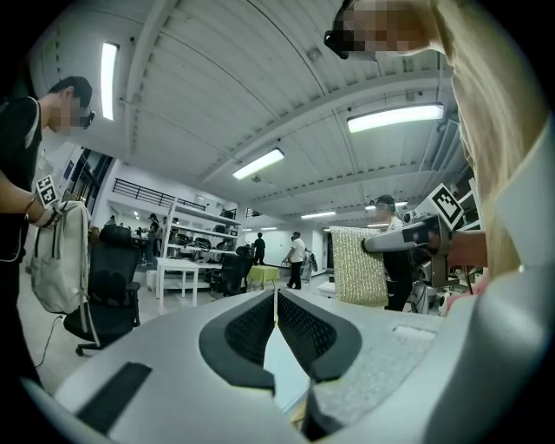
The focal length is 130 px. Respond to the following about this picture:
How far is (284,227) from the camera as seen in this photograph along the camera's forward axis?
6.555 meters

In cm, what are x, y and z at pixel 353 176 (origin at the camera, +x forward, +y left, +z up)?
(290.2, -183.2, 116.1)

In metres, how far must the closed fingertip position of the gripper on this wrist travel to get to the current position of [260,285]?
4.723

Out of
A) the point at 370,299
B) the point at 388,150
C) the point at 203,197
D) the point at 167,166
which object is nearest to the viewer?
the point at 370,299

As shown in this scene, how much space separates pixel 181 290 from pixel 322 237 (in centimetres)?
617.7

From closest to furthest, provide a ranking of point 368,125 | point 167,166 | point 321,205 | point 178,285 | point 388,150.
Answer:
1. point 368,125
2. point 388,150
3. point 178,285
4. point 167,166
5. point 321,205

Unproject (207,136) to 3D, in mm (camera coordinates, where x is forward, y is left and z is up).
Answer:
(2038, 1360, 1645)

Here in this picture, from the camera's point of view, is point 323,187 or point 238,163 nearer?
point 238,163

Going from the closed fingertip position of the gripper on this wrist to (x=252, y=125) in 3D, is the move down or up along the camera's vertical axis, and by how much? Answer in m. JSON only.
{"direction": "up", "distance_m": 1.674}

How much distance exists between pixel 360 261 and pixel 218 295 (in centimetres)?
332.8

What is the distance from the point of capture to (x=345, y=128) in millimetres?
1739

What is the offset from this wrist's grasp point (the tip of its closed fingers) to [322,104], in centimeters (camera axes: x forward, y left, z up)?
(118.2, -53.7, 157.4)

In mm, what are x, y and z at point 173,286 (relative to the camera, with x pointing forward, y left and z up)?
(2230, 2293, -1382)

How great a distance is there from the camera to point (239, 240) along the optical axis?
4.351 m

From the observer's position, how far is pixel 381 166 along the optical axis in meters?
2.414

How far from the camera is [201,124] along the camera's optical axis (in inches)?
68.91

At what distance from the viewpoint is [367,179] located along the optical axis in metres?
2.721

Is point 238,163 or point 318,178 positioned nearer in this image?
point 238,163

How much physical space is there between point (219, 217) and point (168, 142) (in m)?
2.161

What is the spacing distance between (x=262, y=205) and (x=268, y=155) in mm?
3381

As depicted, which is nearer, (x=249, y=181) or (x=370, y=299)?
(x=370, y=299)

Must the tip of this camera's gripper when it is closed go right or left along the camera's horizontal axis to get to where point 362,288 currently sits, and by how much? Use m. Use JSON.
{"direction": "right", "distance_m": 0.114}

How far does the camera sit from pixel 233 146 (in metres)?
2.315

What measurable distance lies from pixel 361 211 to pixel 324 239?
266.8cm

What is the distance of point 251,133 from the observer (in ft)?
6.657

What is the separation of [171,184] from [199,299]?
8.441 metres

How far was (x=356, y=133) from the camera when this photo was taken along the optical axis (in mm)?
1793
